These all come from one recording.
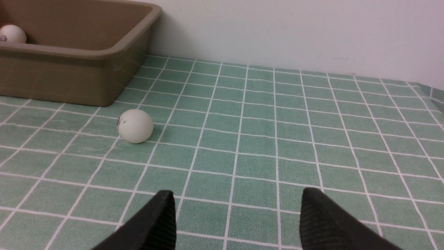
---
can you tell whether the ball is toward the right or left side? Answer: Left
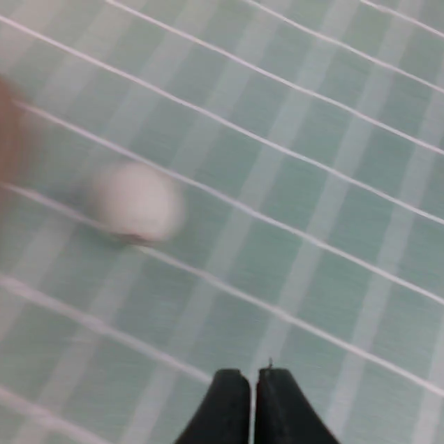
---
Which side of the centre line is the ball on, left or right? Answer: Left
